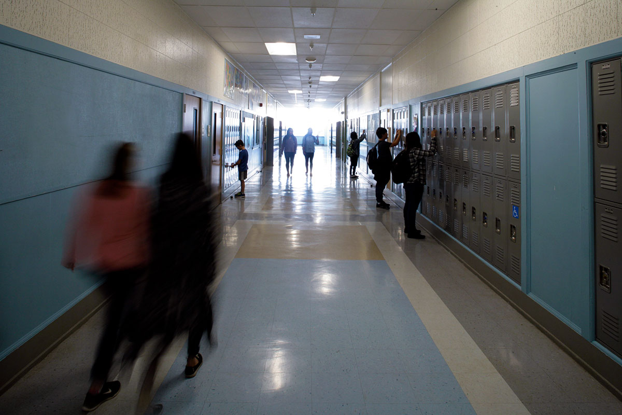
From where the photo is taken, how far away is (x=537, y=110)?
3078mm

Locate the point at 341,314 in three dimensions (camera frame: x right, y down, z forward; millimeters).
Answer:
(238, 828, 3238)

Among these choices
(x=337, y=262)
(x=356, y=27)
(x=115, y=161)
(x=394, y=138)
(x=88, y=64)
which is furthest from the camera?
(x=394, y=138)

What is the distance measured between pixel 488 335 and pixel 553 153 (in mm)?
1339

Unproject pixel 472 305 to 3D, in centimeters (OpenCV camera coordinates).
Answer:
(133, 81, 344)

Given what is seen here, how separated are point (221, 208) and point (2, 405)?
5.60 meters

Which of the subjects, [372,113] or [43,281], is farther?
[372,113]

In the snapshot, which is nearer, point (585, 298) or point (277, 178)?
point (585, 298)

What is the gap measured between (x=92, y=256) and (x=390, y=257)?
344 cm

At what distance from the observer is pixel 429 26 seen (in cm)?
612

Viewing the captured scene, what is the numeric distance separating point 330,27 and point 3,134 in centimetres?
512

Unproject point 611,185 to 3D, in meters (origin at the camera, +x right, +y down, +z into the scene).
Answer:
(1.65, -0.12, 2.30)

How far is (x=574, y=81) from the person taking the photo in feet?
8.59

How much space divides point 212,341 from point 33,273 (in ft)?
3.80

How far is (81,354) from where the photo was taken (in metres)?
2.62

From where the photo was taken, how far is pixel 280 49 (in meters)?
8.16

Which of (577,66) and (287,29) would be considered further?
(287,29)

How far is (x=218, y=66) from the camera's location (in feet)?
25.9

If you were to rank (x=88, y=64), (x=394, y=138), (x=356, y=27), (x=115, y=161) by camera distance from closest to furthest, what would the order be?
(x=115, y=161), (x=88, y=64), (x=356, y=27), (x=394, y=138)

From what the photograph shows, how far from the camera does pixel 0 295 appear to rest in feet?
7.25

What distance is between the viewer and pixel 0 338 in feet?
7.21

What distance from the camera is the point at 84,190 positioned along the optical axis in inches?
122

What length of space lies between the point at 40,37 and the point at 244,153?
20.3 ft
